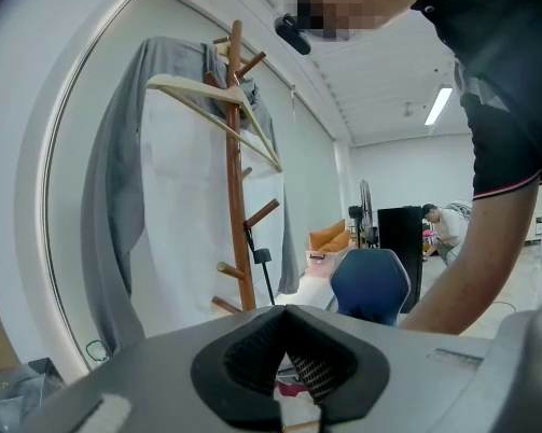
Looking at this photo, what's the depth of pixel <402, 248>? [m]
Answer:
Approx. 1.163 m
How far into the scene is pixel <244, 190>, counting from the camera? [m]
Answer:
Approx. 0.416 m
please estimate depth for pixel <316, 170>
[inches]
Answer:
Approx. 83.0 in
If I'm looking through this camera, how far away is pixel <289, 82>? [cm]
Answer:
Approx. 155.1 cm
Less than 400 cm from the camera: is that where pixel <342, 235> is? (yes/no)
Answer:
Yes
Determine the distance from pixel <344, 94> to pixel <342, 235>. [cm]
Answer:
Approx. 226.3 cm
